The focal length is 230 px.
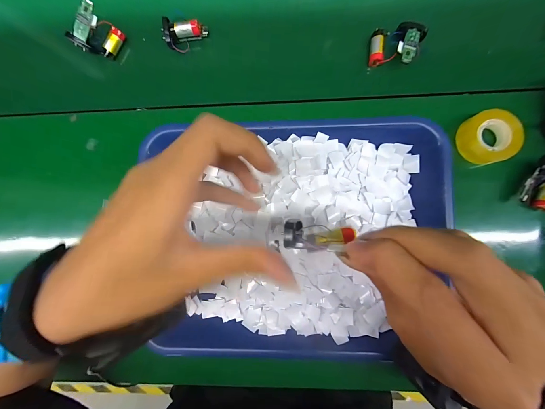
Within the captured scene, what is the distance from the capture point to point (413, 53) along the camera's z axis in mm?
258

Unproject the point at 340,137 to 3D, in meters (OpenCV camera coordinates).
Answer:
(0.075, -0.075, 0.256)

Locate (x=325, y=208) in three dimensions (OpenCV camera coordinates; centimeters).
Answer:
(5.6, 0.5, 24.5)

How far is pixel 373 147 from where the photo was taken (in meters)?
0.267

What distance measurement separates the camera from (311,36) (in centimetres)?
29.7

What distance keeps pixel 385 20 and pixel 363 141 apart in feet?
0.550

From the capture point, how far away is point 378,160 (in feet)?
0.869

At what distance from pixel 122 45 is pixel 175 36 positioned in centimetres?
7.4

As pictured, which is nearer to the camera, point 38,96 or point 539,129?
point 539,129

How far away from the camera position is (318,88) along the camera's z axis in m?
0.313

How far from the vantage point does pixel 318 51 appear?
0.297 metres

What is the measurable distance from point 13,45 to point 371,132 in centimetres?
76.7

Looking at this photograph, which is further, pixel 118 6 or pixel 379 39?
pixel 118 6

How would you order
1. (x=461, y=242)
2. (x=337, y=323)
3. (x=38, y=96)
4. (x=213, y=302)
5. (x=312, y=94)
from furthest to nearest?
(x=38, y=96), (x=312, y=94), (x=213, y=302), (x=337, y=323), (x=461, y=242)

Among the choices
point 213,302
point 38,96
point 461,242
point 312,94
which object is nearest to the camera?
point 461,242

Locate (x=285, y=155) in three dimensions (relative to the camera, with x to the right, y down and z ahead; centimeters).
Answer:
(1.4, -5.5, 25.9)

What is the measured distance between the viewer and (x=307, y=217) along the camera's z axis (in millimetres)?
246

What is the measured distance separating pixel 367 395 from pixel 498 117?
0.359 metres

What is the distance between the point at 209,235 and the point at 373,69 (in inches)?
11.48

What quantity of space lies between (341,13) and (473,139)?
8.71 inches

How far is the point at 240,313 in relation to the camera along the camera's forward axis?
26.6 centimetres

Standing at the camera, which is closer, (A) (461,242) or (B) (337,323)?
(A) (461,242)

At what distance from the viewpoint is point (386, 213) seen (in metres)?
0.256
